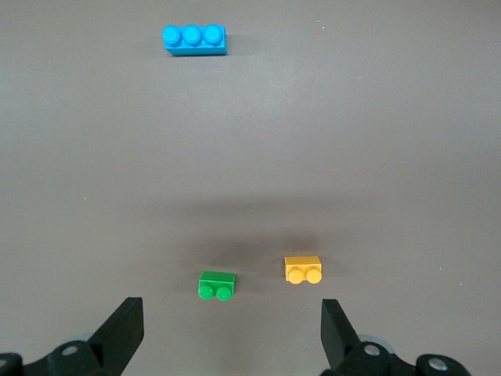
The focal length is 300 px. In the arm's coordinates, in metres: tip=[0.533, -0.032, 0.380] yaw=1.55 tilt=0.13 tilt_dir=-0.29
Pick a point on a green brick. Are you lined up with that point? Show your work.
Green brick: at (214, 283)
Where the gripper would land: (254, 181)
Offset right in the picture ~ -0.072 m
Offset up in the picture ~ -0.176 m
Picture right, in the arm's axes = (cos(yaw), sin(yaw)) = (cos(1.55), sin(1.55)) = (0.021, 1.000)
Picture up, in the arm's axes = (-sin(yaw), cos(yaw)) = (-1.000, 0.021)
Move = offset right * picture right + offset up * picture up = -0.072 * (0.021, 1.000) + (-0.176) * (-1.000, 0.021) = (0.174, -0.076) m
Goal = tip + move = (0.533, -0.032) + (0.174, -0.076) = (0.707, -0.108) m
Distance to move = sqrt(0.174**2 + (-0.076)**2) = 0.190 m
Lined up (within 0.02 m)? 0.190 >= 0.02, so no
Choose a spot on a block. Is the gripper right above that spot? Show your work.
Block: at (192, 39)
Where the gripper would land: (254, 181)
Offset right in the picture ~ -0.087 m
Offset up in the picture ~ 0.226 m
Picture right, in the arm's axes = (cos(yaw), sin(yaw)) = (cos(1.55), sin(1.55)) = (0.021, 1.000)
Picture up, in the arm's axes = (-sin(yaw), cos(yaw)) = (-1.000, 0.021)
Move = offset right * picture right + offset up * picture up = -0.087 * (0.021, 1.000) + 0.226 * (-1.000, 0.021) = (-0.228, -0.082) m
Goal = tip + move = (0.533, -0.032) + (-0.228, -0.082) = (0.305, -0.114) m
Distance to move = sqrt((-0.228)**2 + (-0.082)**2) = 0.242 m
Lined up (within 0.02 m)? 0.242 >= 0.02, so no
